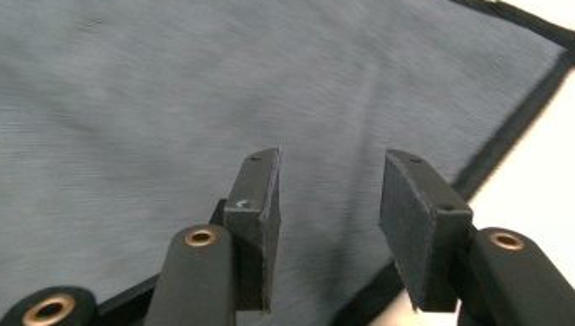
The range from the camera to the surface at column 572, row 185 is 6.2 inches.
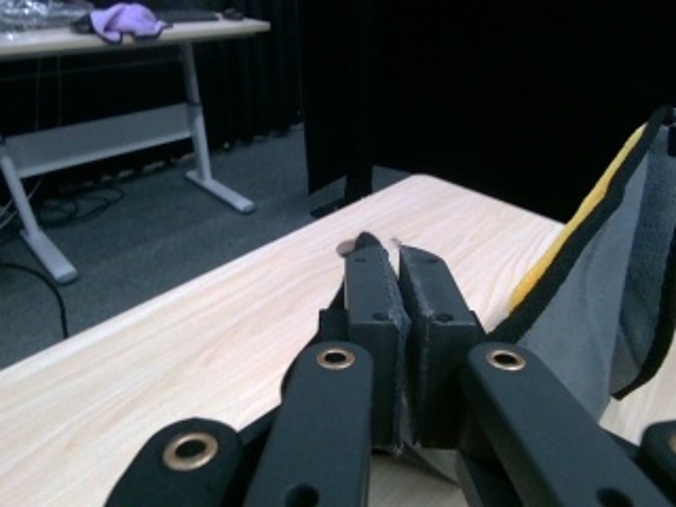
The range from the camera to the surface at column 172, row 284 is 66.0 inches.
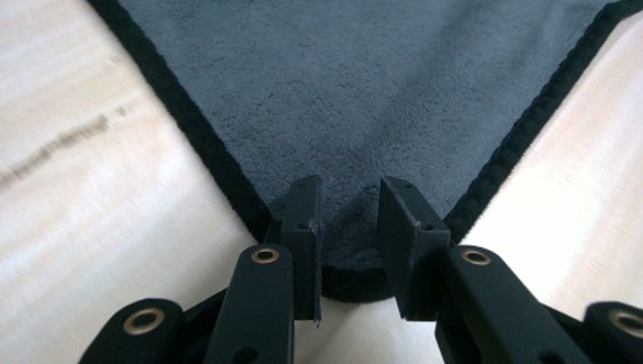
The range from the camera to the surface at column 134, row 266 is 4.0 inches.
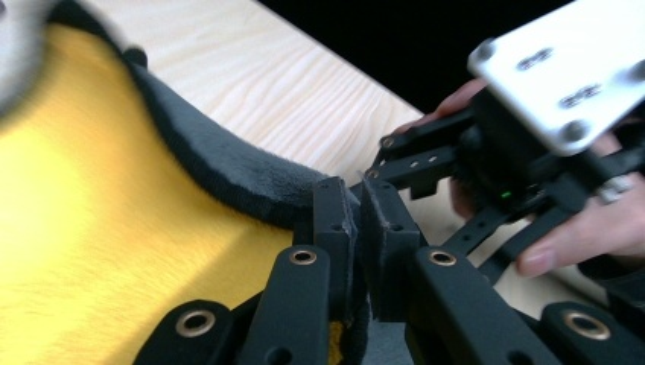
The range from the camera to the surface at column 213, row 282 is 6.2 inches.
